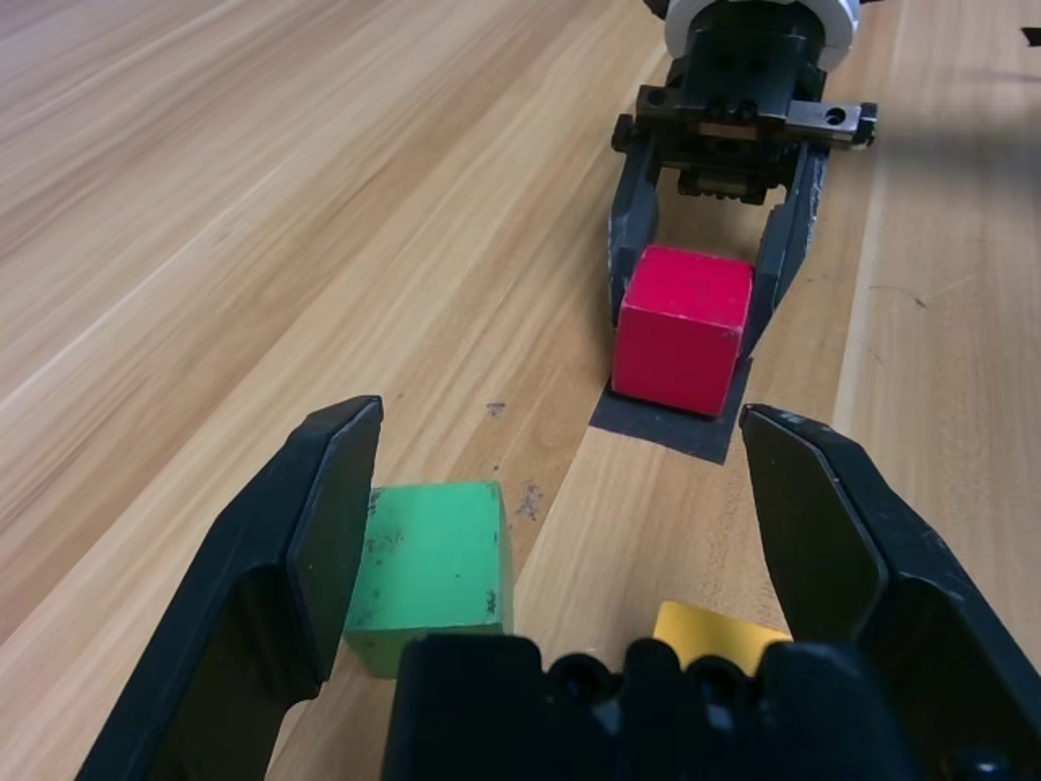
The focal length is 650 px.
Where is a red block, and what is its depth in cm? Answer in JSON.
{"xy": [685, 305], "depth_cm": 20.5}
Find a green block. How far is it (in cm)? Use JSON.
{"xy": [435, 557], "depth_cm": 16.0}
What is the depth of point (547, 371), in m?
0.251
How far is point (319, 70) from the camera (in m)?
0.451
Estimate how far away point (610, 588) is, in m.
0.192
